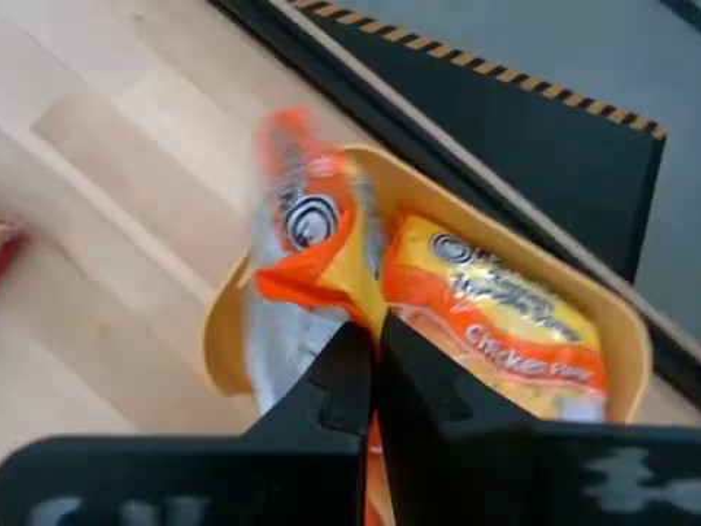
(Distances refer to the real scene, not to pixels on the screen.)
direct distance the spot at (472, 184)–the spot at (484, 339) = 4.7 inches
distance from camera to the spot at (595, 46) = 50.8 inches
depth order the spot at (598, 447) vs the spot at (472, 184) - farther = the spot at (472, 184)
